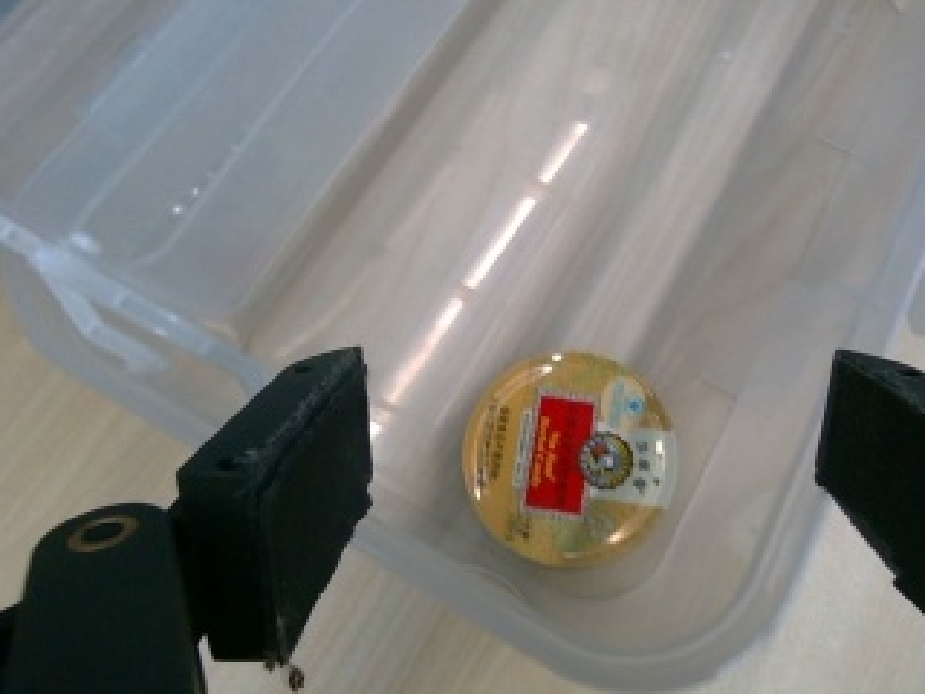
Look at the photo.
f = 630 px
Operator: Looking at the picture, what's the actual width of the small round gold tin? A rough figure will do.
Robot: 7 centimeters
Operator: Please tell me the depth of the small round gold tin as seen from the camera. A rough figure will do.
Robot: 20 centimeters
